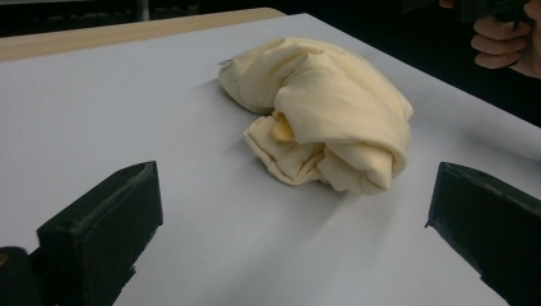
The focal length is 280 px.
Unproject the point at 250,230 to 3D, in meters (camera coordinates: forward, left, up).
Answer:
(0.206, 0.015, -0.057)

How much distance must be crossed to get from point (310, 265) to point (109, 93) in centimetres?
24.9

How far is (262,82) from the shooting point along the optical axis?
0.856 ft

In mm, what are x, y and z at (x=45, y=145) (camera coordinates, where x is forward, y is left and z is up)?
(215, 177, 6)

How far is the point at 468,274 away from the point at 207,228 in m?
0.213

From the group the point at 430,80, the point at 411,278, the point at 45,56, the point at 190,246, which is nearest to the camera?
the point at 190,246

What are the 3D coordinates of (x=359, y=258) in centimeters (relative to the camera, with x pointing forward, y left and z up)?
(21.1, -6.8, -8.0)

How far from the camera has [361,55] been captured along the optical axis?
1.700ft

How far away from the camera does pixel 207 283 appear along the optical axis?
17.2cm

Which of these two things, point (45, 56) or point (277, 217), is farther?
point (45, 56)

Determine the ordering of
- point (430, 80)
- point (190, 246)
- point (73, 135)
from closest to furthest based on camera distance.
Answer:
point (190, 246)
point (73, 135)
point (430, 80)

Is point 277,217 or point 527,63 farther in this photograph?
point 527,63

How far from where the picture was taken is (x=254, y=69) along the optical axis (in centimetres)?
25.8

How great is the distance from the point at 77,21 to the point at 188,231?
205.4cm

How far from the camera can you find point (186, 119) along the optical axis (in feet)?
0.907

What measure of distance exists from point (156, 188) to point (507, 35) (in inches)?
14.77

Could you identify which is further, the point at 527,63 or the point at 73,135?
the point at 527,63

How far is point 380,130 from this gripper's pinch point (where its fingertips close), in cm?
10.0

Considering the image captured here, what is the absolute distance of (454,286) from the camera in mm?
213

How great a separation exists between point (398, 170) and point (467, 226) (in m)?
0.142

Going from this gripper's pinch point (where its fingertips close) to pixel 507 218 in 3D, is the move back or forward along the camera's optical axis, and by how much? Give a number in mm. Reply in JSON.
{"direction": "back", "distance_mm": 47}

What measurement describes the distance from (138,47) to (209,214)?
26.4 cm

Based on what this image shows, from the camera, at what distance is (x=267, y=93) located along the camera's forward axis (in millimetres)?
269

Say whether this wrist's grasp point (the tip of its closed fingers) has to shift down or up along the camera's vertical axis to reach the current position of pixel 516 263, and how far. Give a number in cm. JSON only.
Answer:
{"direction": "down", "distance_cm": 1.8}

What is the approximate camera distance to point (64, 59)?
0.980ft

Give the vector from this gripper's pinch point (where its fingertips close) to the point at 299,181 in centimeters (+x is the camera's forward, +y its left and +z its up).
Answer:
(12.6, -1.5, -1.7)

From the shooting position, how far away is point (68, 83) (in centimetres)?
27.3
